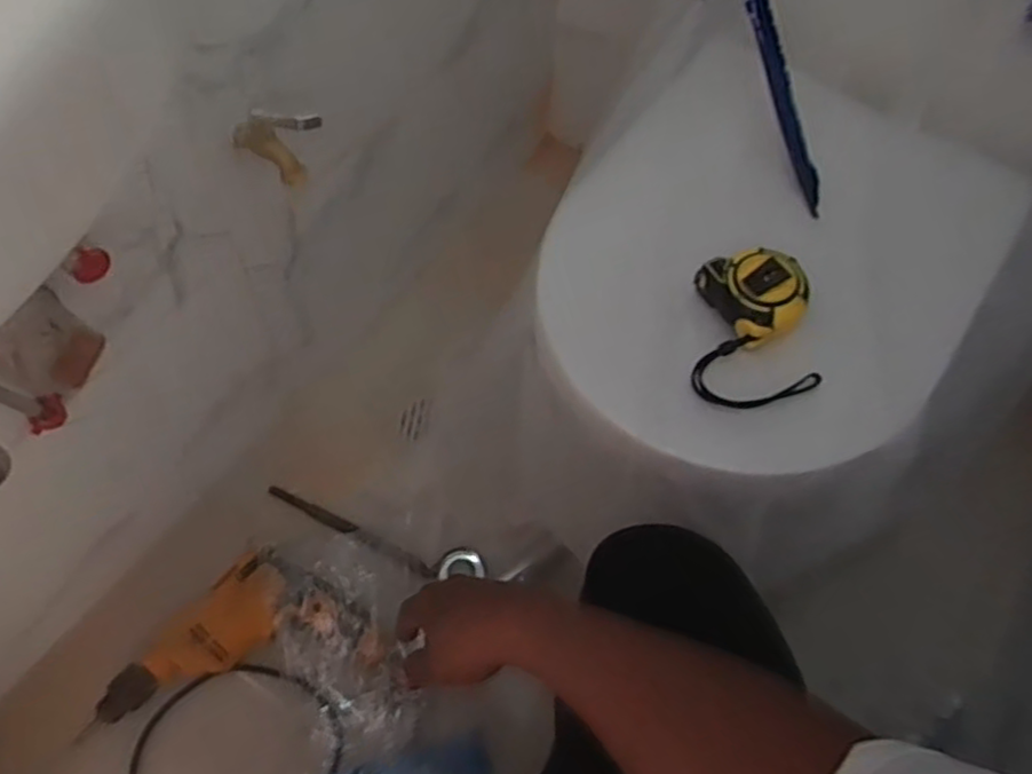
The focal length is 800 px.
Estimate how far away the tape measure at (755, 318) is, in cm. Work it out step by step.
Endpoints: (758, 247), (757, 408)
Actual size ~ 11.8 cm
Size in pixels = sqrt((758 - 757)**2 + (408 - 247)**2) = 161 px
Depth = focal length * actual size / size in pixels = 800 * 11.8 / 161 = 58.6 cm
